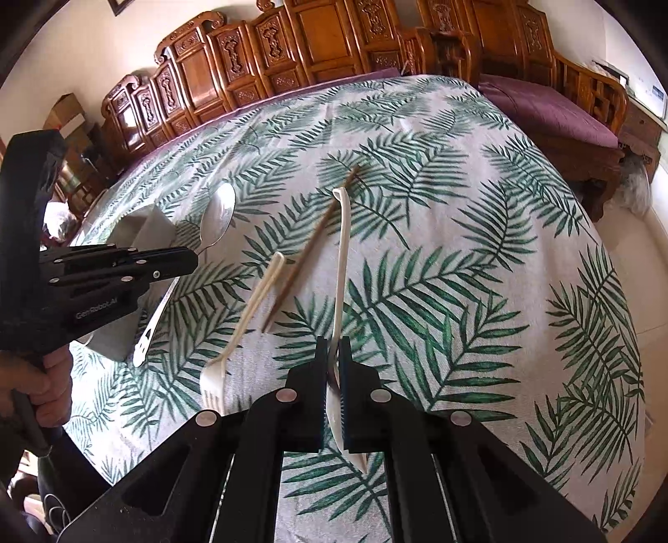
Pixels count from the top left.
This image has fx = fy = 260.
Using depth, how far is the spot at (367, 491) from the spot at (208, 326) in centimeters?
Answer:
18.5
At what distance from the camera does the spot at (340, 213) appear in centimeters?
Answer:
24.3
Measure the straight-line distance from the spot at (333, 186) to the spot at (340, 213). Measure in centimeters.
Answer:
4.7
